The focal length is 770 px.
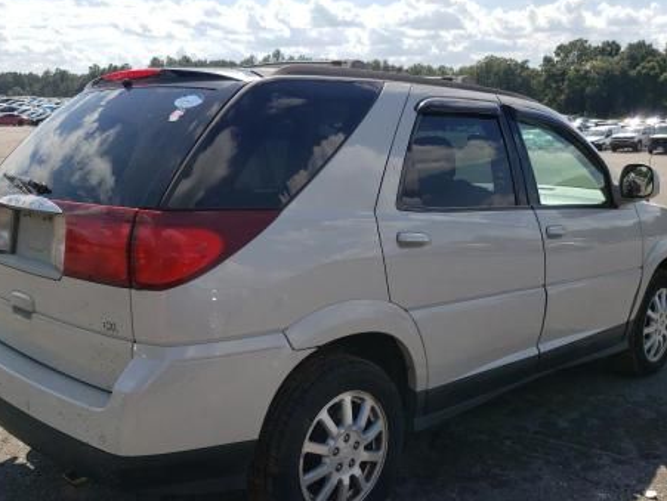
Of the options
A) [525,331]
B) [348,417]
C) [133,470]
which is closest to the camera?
[133,470]

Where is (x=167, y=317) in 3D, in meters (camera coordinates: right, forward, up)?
(-0.56, 2.58, -0.22)

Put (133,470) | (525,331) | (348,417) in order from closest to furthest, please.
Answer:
(133,470), (348,417), (525,331)

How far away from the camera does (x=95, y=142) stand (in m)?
3.10

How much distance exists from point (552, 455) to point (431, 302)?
134 cm

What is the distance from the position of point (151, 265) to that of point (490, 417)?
109 inches

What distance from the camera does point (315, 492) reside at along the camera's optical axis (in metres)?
3.11

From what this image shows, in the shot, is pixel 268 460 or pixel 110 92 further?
pixel 110 92

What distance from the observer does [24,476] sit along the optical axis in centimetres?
365

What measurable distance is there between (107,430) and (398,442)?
133cm

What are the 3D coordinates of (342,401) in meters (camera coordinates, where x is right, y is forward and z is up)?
(0.04, 3.09, -0.61)

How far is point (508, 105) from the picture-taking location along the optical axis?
13.7 feet

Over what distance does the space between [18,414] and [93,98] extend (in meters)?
1.42

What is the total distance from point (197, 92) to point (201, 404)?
1.22 meters

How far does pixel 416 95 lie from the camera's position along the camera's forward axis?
3.58 meters

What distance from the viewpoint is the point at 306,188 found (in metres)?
2.97

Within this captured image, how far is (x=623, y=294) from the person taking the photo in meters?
4.90

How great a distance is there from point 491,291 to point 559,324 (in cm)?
79

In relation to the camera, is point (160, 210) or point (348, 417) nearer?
point (160, 210)

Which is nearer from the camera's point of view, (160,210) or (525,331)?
(160,210)

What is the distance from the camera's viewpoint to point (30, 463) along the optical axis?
12.4 feet

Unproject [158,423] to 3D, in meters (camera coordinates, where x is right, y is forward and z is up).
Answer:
(-0.60, 2.60, -0.59)

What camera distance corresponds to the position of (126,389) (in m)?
2.59
